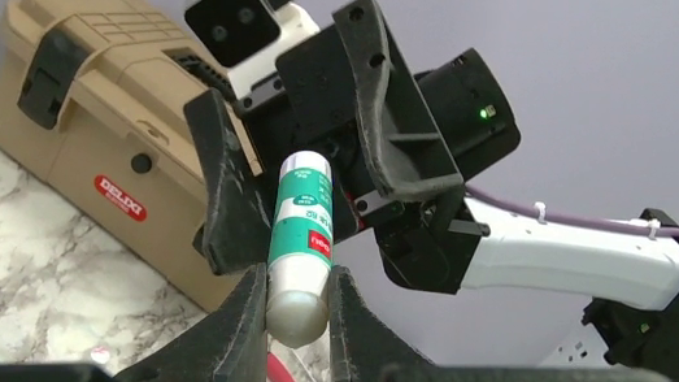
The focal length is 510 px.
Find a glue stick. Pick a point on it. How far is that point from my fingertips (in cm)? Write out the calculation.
Where the fingertips would meet: pixel (300, 278), depth ≈ 14.9 cm
Glue stick: pixel (303, 220), depth ≈ 15.5 cm
Forward = object depth - fingertip depth = 15.5 - 14.9 = 0.6 cm
Right of the fingertips ≈ 0.0 cm
Down from the fingertips ≈ -1.7 cm
Straight-line distance = √(forward² + right² + down²) = √(0.6² + 0.0² + (-1.7)²) = 1.8 cm
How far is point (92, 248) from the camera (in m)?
0.636
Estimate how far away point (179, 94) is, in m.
0.596
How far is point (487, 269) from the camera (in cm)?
37.6
